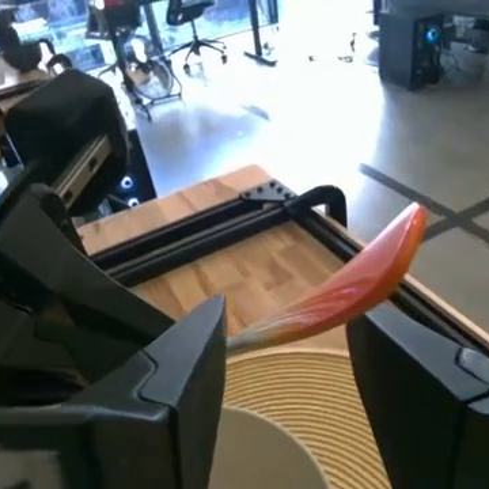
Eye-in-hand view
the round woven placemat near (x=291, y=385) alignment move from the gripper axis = 1.9cm right; 19.8cm down
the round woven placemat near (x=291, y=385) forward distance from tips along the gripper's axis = 22.4cm
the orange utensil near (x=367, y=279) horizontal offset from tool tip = 1.5cm right
